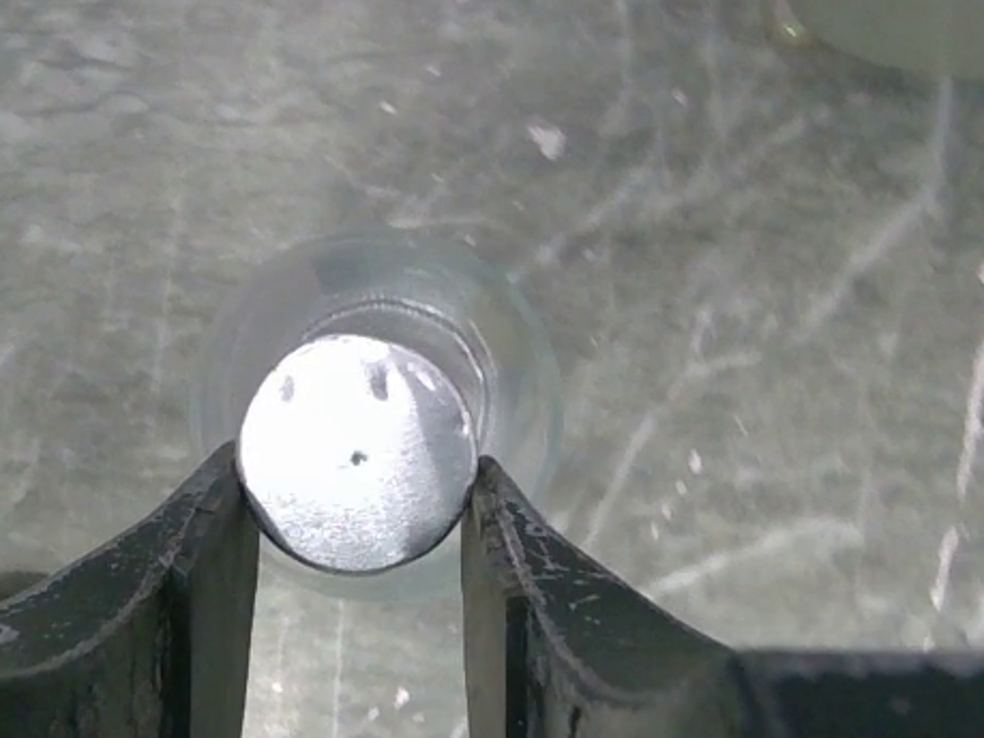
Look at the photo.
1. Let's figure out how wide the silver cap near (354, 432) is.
Roughly 3.1 centimetres
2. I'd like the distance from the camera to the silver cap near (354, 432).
Roughly 12.5 centimetres
